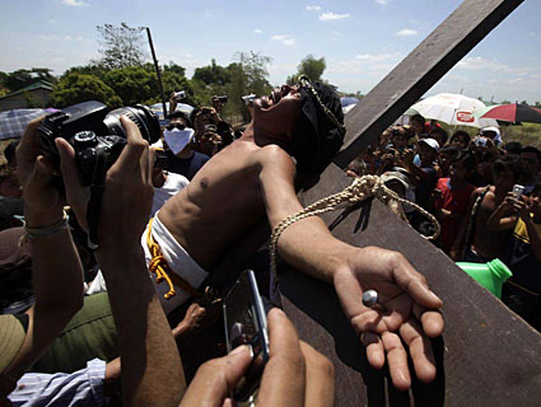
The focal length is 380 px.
(1) How far is pixel x=141, y=274 located from the mobile phone seen at x=246, y=329?
Solution: 19.3cm
(2) How far is pixel x=88, y=321 located from the red and white umbrella seen at x=453, y=110?
Solution: 372.9cm
(3) How far is pixel x=49, y=168 located from pixel x=5, y=238?
Solution: 40.5cm
(4) The red and white umbrella seen at x=453, y=110 is how far from the camera?
Solution: 366.2cm
